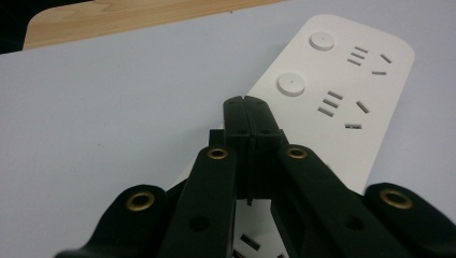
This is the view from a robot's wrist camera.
Prompt: Please check if the round button seen at (322, 40)'s width goes beyond 3 centimeters.
Response: No.

Prompt: What's the distance from my viewpoint to the round button seen at (322, 40)?
Response: 14.0 centimeters.

